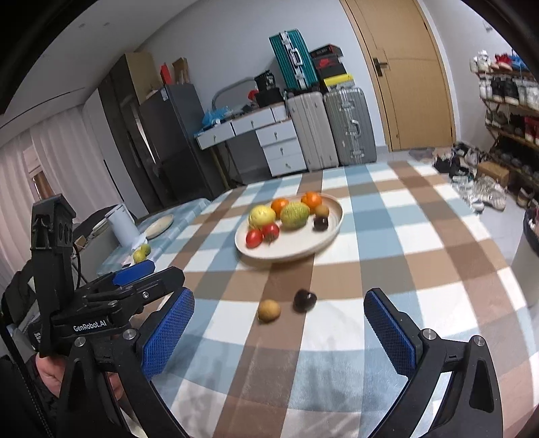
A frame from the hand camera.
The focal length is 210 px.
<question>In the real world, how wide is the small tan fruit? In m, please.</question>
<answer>About 0.027 metres</answer>
